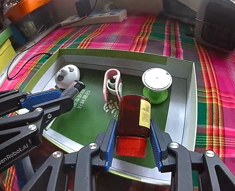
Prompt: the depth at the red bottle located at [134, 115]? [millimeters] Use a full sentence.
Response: In this image, the depth of the red bottle located at [134, 115] is roughly 103 mm.

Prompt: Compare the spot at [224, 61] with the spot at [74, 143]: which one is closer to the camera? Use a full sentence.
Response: Looking at the spot at [224, 61] and the spot at [74, 143], the camera sits closer to the spot at [74, 143].

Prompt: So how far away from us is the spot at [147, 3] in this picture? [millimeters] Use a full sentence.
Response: The z-distance from the camera to the spot at [147, 3] is 331 mm.

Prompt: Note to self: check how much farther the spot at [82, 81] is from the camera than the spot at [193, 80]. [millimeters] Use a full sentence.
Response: Seen from the camera, the spot at [82, 81] lies further off than the spot at [193, 80] by about 71 mm.

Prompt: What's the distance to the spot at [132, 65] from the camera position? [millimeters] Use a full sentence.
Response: By my estimate, the spot at [132, 65] is 177 mm from the camera.

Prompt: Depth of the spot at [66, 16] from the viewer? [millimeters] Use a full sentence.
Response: The camera is separated from the spot at [66, 16] by 468 mm.

